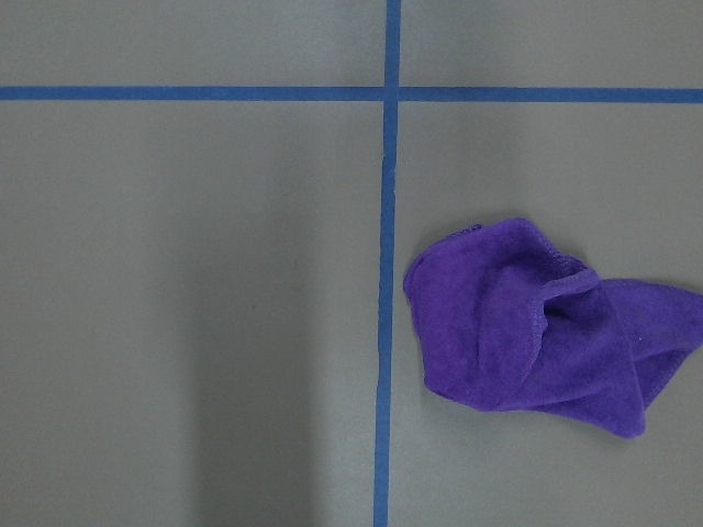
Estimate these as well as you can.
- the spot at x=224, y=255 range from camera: 14.2 in
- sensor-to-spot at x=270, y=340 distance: 14.2 in
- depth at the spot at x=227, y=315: 14.2 in
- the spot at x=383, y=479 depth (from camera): 14.1 in
